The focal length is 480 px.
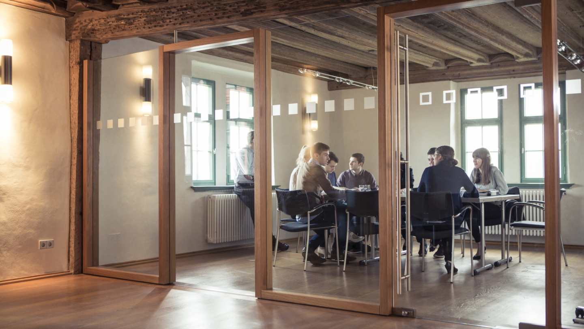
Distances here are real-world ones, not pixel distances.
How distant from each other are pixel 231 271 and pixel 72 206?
2.18 metres

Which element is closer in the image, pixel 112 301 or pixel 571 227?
pixel 571 227

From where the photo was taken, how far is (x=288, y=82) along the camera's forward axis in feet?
13.5

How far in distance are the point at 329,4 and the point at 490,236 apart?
88.4 inches

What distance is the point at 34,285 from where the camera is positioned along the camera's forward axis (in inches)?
191

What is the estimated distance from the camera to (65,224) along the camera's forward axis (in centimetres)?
541

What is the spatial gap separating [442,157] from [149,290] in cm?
293

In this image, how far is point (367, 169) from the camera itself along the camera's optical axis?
148 inches

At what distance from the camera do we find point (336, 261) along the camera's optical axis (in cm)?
388

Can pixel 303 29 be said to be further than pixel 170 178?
No

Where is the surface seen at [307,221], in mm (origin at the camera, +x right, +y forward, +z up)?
(132, 4051, -483)

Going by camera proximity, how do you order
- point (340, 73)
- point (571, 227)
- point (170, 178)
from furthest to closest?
point (170, 178)
point (340, 73)
point (571, 227)

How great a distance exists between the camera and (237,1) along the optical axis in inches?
177

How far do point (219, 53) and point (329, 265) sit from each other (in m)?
2.21

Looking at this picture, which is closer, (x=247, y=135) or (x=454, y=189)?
(x=454, y=189)

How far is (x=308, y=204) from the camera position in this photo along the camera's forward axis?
161 inches

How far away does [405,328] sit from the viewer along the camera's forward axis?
10.6ft

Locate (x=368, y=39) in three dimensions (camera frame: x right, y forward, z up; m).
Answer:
(0.60, 3.75, 0.98)

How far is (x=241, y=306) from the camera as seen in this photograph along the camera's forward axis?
3898 millimetres

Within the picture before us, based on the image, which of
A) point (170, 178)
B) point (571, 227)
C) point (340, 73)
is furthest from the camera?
point (170, 178)

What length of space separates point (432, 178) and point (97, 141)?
381 centimetres

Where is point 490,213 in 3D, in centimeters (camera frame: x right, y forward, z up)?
(142, 341, -35)

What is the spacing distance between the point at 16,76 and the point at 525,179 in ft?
16.2
